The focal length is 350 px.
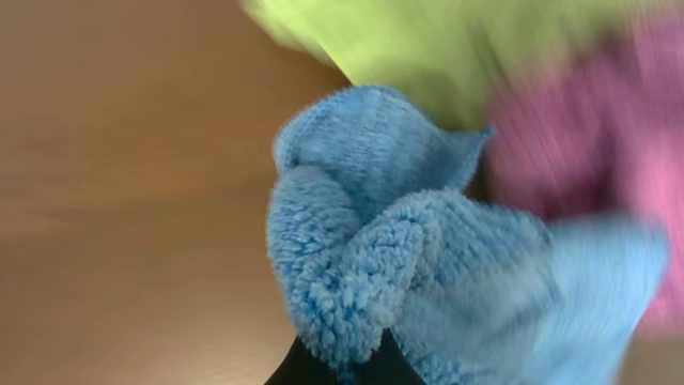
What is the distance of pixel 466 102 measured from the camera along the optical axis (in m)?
0.23

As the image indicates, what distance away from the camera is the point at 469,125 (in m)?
0.23

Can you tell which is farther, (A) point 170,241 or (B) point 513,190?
(A) point 170,241

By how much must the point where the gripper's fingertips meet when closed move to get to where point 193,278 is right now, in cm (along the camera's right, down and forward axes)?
(-10.2, 2.7, 14.9)

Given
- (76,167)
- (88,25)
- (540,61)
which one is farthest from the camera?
(88,25)

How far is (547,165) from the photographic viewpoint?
8.50 inches

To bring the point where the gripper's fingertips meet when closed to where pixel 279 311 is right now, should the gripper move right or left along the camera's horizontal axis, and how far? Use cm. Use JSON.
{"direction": "left", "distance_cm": 4.0}

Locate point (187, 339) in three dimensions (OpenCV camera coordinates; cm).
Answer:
(-10.3, 10.1, 23.4)

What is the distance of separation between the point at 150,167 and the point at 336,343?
25.3cm

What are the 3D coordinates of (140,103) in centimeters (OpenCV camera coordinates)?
(-16.2, -7.2, 28.1)

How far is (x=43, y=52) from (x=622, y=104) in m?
0.44

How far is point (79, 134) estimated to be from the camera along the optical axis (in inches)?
10.95

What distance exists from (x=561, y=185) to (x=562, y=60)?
0.08m

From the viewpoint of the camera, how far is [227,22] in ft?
0.97

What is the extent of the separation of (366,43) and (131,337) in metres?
0.26

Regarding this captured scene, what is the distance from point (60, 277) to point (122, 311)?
56 mm

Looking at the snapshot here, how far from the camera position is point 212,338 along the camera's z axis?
0.23m

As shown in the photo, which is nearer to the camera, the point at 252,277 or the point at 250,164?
the point at 252,277

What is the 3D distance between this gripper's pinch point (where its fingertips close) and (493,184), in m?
0.17

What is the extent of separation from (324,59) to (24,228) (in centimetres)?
26.3

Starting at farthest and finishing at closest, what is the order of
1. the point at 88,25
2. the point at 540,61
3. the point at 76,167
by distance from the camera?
1. the point at 88,25
2. the point at 76,167
3. the point at 540,61

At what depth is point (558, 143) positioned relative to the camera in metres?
0.21

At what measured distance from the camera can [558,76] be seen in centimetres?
21.7

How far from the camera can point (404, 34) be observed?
0.24m

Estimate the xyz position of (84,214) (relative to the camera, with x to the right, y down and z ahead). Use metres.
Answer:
(-0.193, 0.018, 0.261)

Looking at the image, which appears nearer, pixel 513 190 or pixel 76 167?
pixel 513 190

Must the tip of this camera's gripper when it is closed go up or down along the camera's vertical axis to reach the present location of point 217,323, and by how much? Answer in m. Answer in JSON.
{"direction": "down", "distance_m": 0.055}
